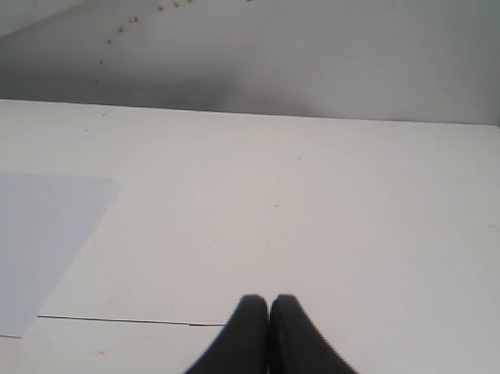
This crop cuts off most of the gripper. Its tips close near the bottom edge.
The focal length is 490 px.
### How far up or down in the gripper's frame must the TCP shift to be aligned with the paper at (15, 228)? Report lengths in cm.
down 8.7

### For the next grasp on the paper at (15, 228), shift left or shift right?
left

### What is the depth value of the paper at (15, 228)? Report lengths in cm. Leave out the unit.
43.7

